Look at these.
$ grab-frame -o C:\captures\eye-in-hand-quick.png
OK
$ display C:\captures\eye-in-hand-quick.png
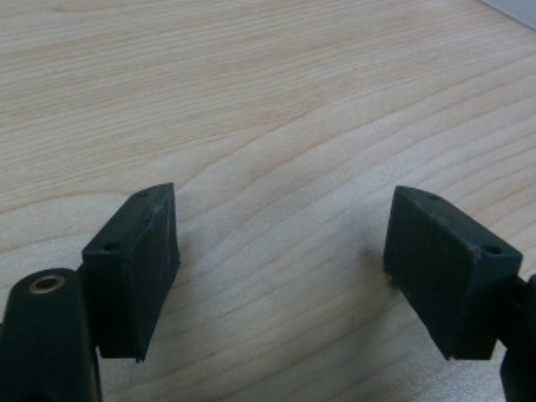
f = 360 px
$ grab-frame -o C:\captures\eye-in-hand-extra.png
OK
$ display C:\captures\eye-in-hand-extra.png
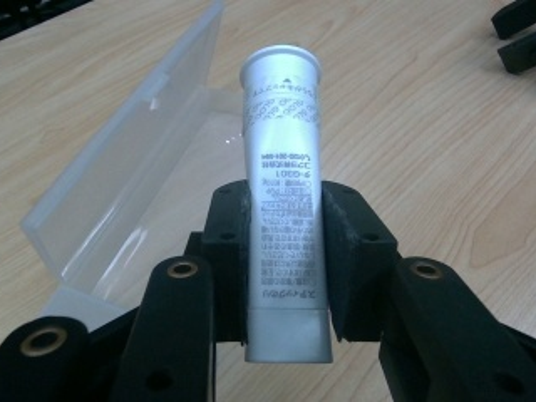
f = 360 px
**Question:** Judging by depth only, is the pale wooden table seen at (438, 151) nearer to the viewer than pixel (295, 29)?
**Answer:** yes

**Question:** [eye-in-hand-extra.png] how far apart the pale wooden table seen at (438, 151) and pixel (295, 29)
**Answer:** 18.9 cm

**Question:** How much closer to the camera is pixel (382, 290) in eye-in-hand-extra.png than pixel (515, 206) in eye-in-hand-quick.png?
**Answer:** 4.0 cm

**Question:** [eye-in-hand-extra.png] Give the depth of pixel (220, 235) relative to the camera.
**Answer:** 7.9 cm

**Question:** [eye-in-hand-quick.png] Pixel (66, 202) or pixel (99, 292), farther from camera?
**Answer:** pixel (66, 202)

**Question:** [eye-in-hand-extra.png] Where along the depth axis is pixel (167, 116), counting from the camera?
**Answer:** 22.1 cm

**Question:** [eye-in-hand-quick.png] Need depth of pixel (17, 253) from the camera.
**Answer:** 10.4 cm

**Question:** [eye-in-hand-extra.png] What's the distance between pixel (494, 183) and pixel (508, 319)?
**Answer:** 8.7 cm

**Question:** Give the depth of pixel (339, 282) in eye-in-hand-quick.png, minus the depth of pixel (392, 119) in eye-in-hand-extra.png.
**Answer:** -16.4 cm

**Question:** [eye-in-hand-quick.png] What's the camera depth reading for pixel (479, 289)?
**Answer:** 6.8 cm

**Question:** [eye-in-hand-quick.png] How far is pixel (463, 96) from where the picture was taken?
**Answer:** 14.1 cm

